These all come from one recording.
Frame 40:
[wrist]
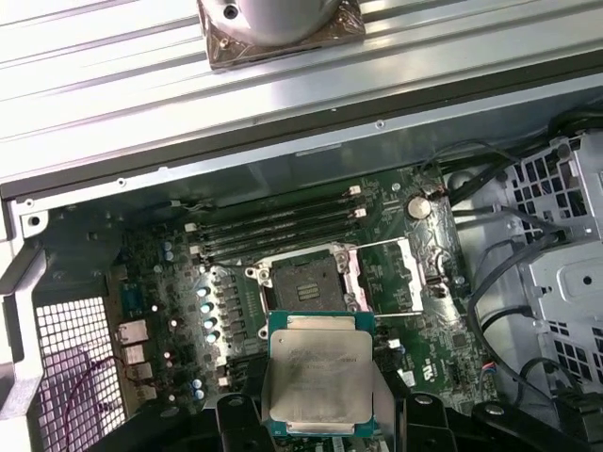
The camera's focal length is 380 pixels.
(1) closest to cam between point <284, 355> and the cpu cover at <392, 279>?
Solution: point <284, 355>
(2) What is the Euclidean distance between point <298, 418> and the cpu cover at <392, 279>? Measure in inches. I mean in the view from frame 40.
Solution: 8
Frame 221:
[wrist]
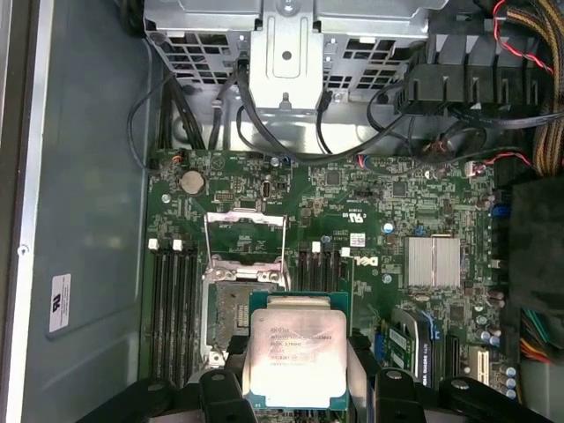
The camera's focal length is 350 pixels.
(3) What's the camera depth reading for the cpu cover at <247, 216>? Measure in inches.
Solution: 12
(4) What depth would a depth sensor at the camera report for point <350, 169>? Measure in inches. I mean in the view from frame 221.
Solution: 12
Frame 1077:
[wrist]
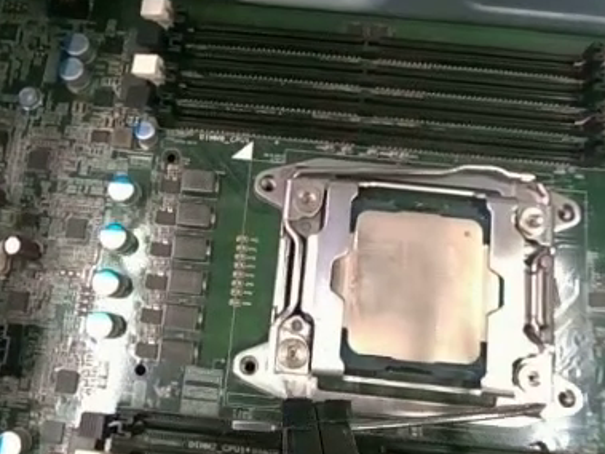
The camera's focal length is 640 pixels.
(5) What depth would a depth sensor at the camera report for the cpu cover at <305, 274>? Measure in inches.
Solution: 8
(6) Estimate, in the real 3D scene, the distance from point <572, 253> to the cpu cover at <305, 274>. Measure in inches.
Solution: 3
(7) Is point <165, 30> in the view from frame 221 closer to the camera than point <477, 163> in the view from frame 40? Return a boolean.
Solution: true
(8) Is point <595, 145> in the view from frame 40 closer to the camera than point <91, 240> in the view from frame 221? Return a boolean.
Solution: false
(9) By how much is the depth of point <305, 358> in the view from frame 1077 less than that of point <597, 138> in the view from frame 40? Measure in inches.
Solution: 3
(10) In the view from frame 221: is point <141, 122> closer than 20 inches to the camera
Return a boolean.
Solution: true
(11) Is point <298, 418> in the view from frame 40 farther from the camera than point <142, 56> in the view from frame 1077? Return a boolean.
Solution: false
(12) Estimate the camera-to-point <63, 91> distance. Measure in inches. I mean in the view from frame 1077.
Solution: 8
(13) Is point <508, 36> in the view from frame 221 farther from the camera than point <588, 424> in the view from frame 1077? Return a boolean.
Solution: true
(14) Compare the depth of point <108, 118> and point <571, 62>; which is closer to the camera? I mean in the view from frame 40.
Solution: point <571, 62>
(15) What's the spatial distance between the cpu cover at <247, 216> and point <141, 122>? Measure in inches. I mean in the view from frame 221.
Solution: 5
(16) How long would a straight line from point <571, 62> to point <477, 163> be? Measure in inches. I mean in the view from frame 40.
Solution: 6
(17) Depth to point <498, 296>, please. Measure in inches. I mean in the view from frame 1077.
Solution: 8
